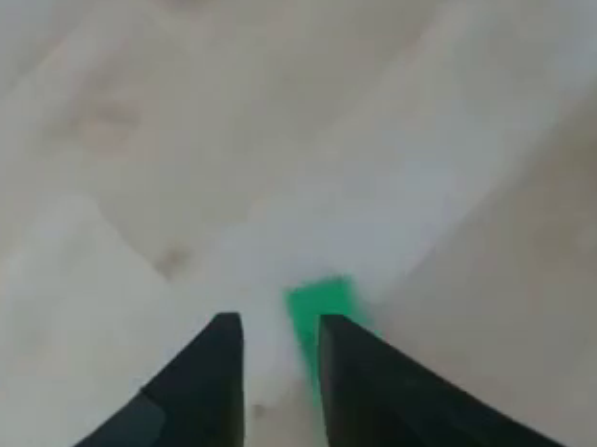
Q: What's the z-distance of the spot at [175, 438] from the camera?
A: 6.3cm
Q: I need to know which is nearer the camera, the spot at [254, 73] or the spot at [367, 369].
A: the spot at [367, 369]
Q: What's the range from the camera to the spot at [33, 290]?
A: 19.0cm
